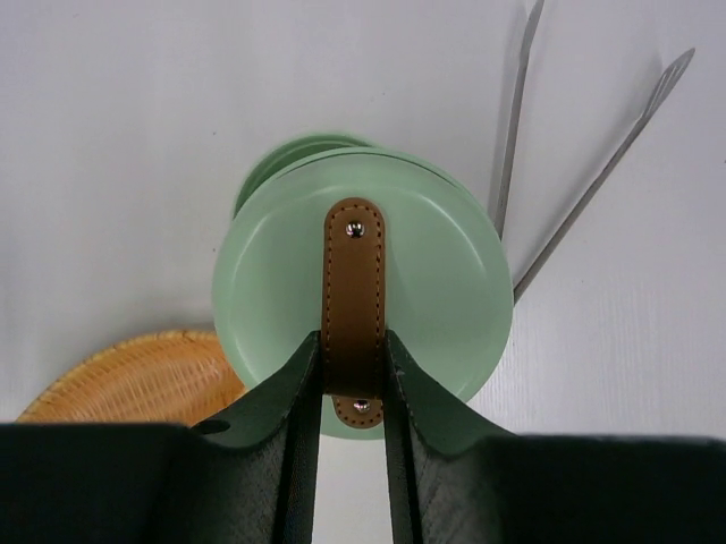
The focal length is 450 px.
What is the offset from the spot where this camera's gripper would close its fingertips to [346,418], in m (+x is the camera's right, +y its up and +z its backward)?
(-0.002, -0.029, -0.002)

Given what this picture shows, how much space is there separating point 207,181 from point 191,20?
14.8 cm

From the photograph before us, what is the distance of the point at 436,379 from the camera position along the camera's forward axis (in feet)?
0.529

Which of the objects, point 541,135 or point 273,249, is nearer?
point 273,249

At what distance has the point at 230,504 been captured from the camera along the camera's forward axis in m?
0.043

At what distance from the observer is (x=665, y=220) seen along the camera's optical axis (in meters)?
0.390

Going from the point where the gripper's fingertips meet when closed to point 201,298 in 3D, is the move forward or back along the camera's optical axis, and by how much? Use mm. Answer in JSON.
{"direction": "forward", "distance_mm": 249}

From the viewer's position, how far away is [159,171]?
0.398m

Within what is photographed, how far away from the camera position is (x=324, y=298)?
0.144 metres

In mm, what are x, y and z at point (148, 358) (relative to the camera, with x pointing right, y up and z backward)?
(-187, -72, -385)

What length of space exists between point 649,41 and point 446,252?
386 millimetres

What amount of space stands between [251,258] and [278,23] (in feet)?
1.096

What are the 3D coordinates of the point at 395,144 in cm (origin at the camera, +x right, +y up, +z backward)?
(2.9, 11.7, -39.5)

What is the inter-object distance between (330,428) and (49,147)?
0.405m

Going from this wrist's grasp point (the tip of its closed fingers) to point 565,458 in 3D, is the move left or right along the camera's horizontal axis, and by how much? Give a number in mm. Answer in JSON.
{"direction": "right", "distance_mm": 19}

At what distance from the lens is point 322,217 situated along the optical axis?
0.147m

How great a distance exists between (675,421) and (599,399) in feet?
0.230

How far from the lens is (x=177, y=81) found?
39.9 cm

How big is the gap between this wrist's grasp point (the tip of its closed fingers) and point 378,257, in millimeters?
28

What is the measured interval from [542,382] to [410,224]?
0.306 meters

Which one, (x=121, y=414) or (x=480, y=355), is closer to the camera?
(x=480, y=355)

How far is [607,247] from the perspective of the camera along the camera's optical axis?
1.284 feet

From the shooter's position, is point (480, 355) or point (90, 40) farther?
point (90, 40)

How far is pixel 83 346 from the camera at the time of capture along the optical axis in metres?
0.399

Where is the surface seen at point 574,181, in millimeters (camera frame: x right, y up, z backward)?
(188, 83, -392)
